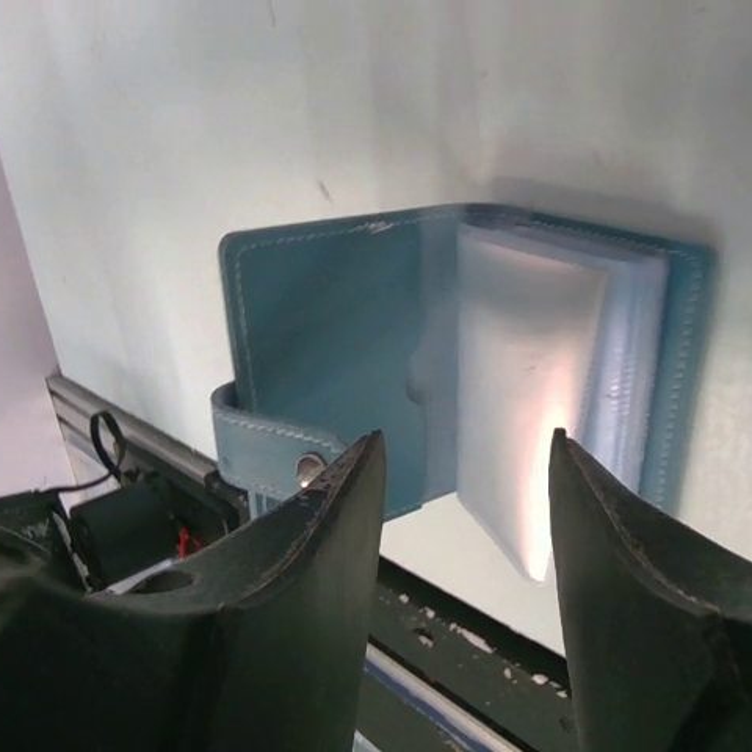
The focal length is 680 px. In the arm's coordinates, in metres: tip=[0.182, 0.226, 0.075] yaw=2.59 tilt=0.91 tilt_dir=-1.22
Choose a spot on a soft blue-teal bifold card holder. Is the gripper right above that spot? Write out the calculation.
Soft blue-teal bifold card holder: at (464, 328)
Where the gripper would land: (609, 385)
Offset right in the picture ≈ -0.053 m
Offset up in the picture ≈ 0.005 m
Picture right, in the arm's axes = (cos(yaw), sin(yaw)) = (cos(2.59), sin(2.59)) = (-0.852, 0.524)
Picture up, in the arm's axes = (-sin(yaw), cos(yaw)) = (-0.524, -0.852)
Move = offset right * picture right + offset up * picture up = -0.053 * (-0.852, 0.524) + 0.005 * (-0.524, -0.852) = (0.043, -0.032) m
Target = tip + move = (0.182, 0.226) + (0.043, -0.032) = (0.225, 0.194) m
Length of the move = sqrt(0.043^2 + (-0.032)^2) = 0.054 m
Lined up (within 0.02 m)? 0.054 >= 0.02, so no
